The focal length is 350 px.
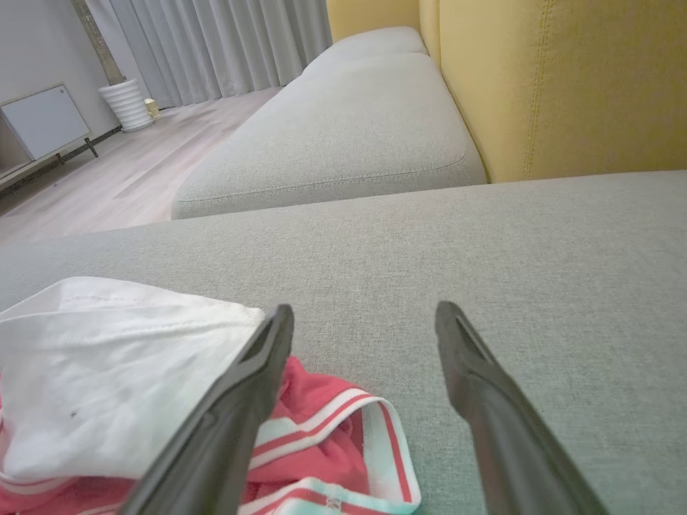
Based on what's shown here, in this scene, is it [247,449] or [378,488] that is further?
[378,488]

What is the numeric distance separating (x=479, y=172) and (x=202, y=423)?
22.84 inches

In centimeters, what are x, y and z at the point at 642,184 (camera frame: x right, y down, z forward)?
(28.8, -7.2, 32.7)

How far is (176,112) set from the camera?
140.62 inches

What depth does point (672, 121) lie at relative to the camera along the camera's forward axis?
0.400 meters

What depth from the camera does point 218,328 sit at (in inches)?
5.60

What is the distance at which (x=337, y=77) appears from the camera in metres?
1.123

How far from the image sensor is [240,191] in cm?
60.9

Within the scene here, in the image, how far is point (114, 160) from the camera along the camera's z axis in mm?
2473

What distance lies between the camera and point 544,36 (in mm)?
398

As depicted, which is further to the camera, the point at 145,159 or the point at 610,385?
the point at 145,159

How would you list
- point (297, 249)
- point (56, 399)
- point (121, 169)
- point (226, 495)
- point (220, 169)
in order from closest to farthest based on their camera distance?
point (226, 495) < point (56, 399) < point (297, 249) < point (220, 169) < point (121, 169)

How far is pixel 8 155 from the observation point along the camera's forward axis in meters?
2.200

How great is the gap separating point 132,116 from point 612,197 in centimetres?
371.8

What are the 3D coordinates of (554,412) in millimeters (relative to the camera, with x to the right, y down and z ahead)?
(103, 76, 161)

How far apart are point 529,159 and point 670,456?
0.423 meters

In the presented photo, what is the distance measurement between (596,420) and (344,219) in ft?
0.872

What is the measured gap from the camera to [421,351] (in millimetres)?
203

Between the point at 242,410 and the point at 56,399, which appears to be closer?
the point at 242,410

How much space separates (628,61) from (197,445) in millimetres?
526

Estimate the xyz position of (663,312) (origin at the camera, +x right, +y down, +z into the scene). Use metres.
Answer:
(0.190, 0.032, 0.194)

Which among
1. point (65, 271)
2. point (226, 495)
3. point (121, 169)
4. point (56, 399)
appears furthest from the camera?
point (121, 169)

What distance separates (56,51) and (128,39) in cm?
95.1
